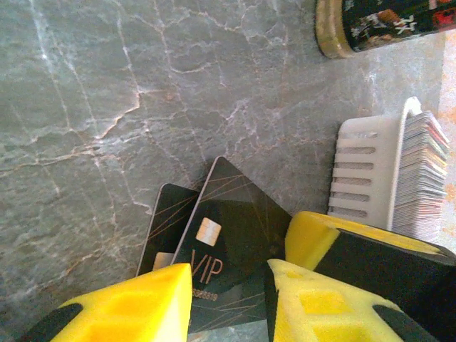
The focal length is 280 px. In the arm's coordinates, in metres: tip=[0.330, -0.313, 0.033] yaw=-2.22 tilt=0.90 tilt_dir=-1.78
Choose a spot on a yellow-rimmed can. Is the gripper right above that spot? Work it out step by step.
Yellow-rimmed can: at (377, 25)
Spot straight below the gripper: (197, 262)
Gap right in the picture ≈ 0.094 m
Gap up in the picture ≈ 0.101 m
Picture right, in the arm's axes = (cos(yaw), sin(yaw)) = (cos(-2.22), sin(-2.22)) = (-0.605, -0.797)
Picture up, in the arm's axes = (-sin(yaw), cos(yaw)) = (0.797, -0.605)
Move = gap right × picture right + gap up × picture up = 0.094 × (-0.605, -0.797) + 0.101 × (0.797, -0.605) = (0.024, -0.136) m
New position = tip + move = (0.330, -0.313) + (0.024, -0.136) = (0.354, -0.449) m
Length of the move = √(0.024² + (-0.136)²) = 0.138 m
Lined up (within 0.02 m)? 0.138 ≥ 0.02, so no
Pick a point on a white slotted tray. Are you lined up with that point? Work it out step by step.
White slotted tray: at (363, 171)
Spot straight below the gripper: (197, 262)
Gap right in the picture ≈ 0.114 m
Gap up in the picture ≈ 0.024 m
Picture right, in the arm's axes = (cos(yaw), sin(yaw)) = (cos(-2.22), sin(-2.22)) = (-0.605, -0.797)
Picture up, in the arm's axes = (-sin(yaw), cos(yaw)) = (0.797, -0.605)
Move = gap right × picture right + gap up × picture up = 0.114 × (-0.605, -0.797) + 0.024 × (0.797, -0.605) = (-0.050, -0.105) m
New position = tip + move = (0.330, -0.313) + (-0.050, -0.105) = (0.280, -0.418) m
Length of the move = √((-0.050)² + (-0.105)²) = 0.116 m
Lined up (within 0.02 m)? 0.116 ≥ 0.02, so no
